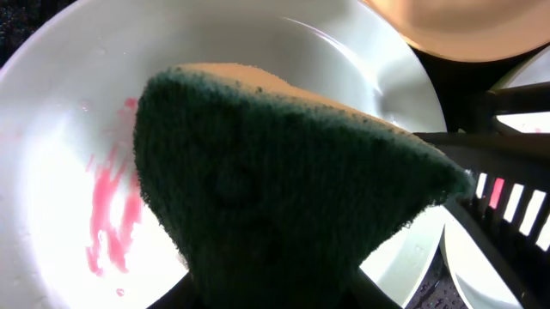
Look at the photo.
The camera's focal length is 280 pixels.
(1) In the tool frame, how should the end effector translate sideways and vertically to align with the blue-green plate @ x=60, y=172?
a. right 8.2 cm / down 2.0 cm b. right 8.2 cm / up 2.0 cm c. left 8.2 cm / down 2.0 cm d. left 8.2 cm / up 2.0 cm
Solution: d. left 8.2 cm / up 2.0 cm
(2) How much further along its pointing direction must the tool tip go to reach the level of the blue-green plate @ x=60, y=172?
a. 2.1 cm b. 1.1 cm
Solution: a. 2.1 cm
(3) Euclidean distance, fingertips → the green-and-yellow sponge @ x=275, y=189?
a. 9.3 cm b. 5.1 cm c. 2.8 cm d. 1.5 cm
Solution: b. 5.1 cm
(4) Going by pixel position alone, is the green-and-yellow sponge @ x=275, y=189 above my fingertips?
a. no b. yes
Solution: b. yes
